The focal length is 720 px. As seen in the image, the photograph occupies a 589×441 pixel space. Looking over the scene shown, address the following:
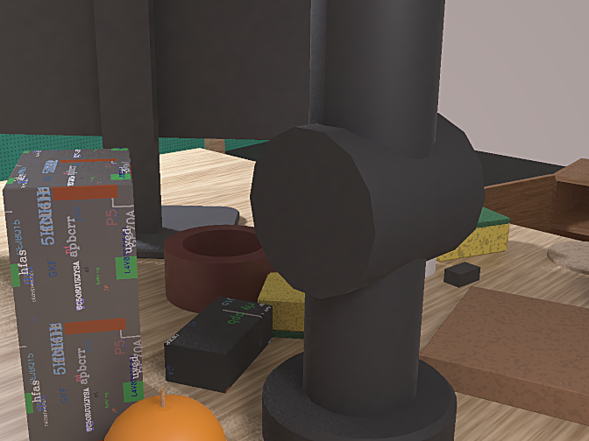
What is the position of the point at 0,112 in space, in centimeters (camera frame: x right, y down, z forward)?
(-32.0, -11.8, 79.5)

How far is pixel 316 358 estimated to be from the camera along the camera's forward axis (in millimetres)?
420

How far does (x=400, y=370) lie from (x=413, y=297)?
45 millimetres

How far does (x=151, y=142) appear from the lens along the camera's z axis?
77.4 centimetres

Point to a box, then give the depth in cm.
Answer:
(218, 344), 50.8 cm

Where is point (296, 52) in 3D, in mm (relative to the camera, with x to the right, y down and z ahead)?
(2, -180, 769)

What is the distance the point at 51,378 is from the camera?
1.330 feet

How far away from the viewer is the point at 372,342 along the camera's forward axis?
402mm

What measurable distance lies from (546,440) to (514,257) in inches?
13.66

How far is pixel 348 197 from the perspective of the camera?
0.355 meters

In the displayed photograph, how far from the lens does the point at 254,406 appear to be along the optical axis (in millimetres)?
490

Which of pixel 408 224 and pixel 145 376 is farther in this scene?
pixel 145 376

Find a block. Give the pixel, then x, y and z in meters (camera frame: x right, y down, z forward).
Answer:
(462, 274), at (0.162, 0.052, 0.692)

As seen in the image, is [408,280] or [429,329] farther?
[429,329]

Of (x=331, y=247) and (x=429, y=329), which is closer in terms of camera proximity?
(x=331, y=247)

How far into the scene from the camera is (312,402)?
0.430 meters

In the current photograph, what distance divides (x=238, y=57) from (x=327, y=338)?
44.2cm

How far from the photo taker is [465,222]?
0.410m

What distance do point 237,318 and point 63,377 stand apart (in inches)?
6.57
